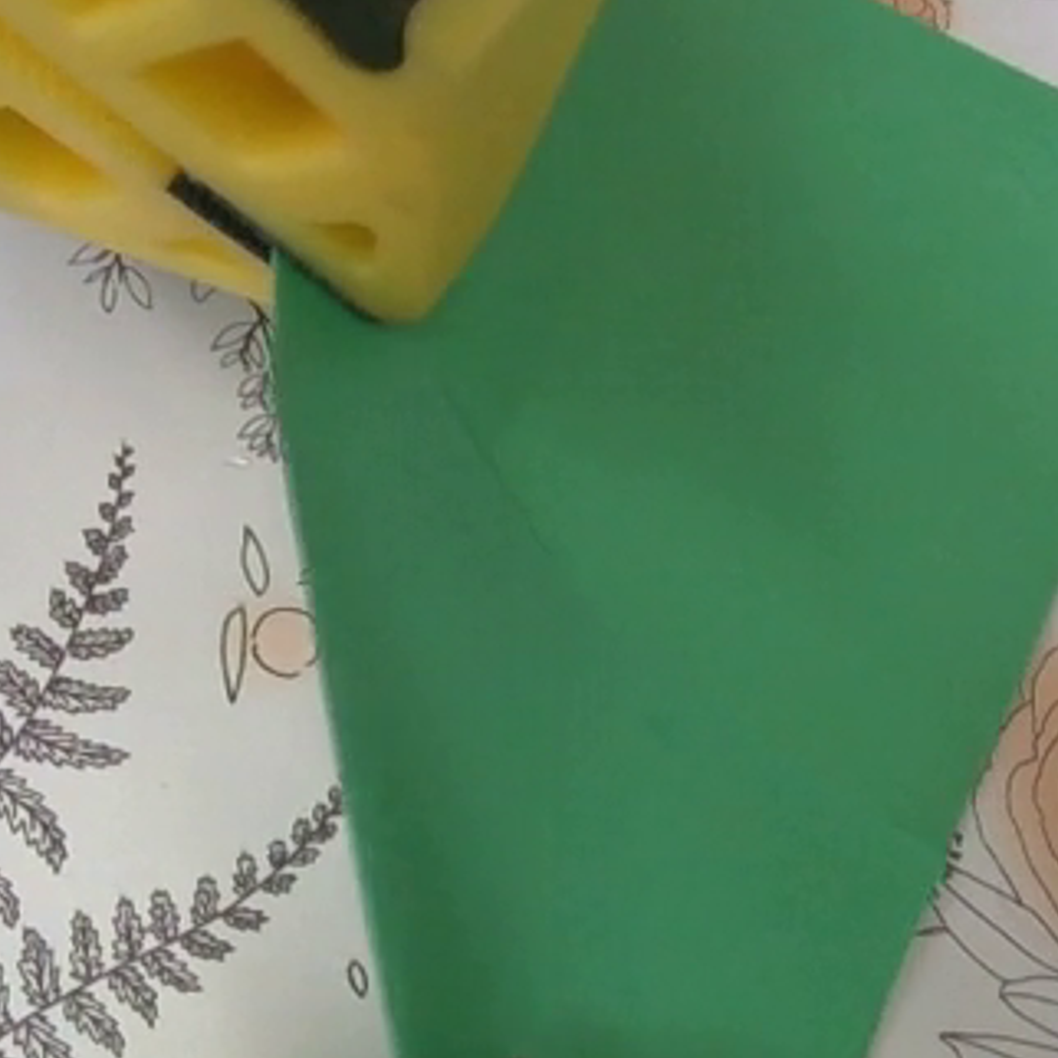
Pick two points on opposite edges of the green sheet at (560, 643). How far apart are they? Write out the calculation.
Actual size ≈ 6.9 cm
Endpoints: (303, 538), (960, 808)
Apparent size = sqrt((960 - 303)^2 + (808 - 538)^2) = 710 px
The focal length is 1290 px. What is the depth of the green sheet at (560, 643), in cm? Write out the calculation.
Distance from the camera = focal length * actual size / apparent size = 1290 * 6.9 / 710 = 12.5 cm
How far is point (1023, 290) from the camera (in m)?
0.15
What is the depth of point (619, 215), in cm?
14.9
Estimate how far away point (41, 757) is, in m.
0.12
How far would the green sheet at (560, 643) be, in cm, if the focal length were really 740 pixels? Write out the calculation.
Distance from the camera = focal length * actual size / apparent size = 740 * 6.9 / 710 = 7.2 cm
